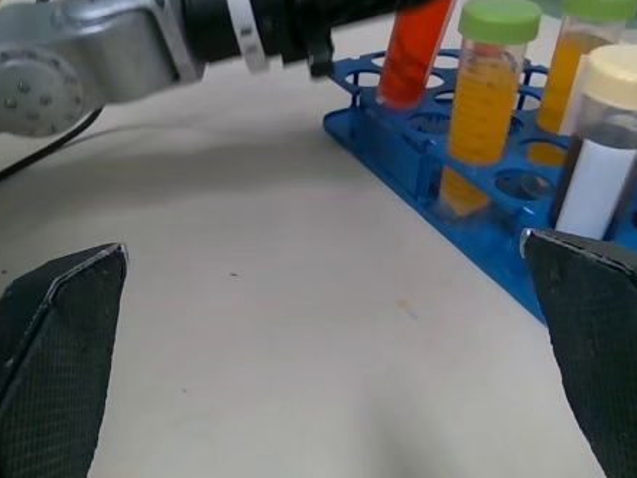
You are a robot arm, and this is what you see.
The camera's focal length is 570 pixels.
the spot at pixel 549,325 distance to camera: 10 cm.
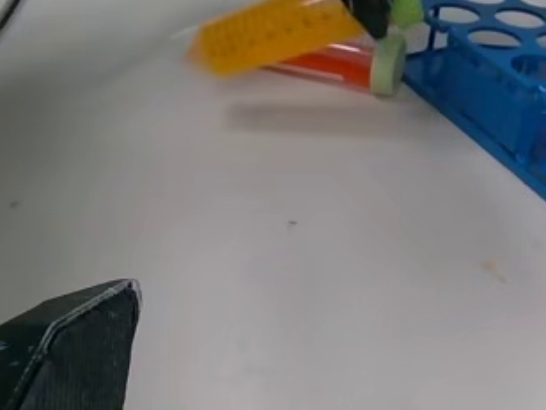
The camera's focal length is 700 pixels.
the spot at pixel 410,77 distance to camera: 39 cm.
